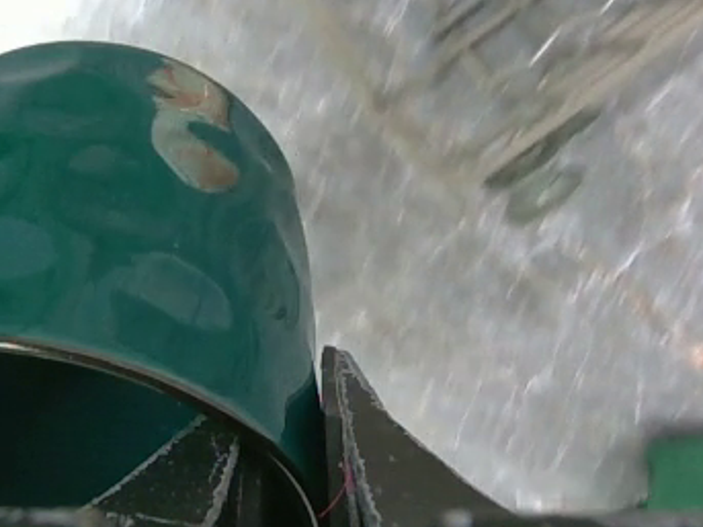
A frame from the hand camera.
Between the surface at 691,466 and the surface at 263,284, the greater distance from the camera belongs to the surface at 691,466.
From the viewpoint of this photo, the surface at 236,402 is 9.7 cm away.
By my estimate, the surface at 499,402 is 36.9 cm from the camera.
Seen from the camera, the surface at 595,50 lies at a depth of 33.5 cm.
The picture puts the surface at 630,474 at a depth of 38.3 cm.
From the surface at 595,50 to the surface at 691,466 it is 18.9 cm.
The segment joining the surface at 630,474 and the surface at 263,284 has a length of 31.8 cm.
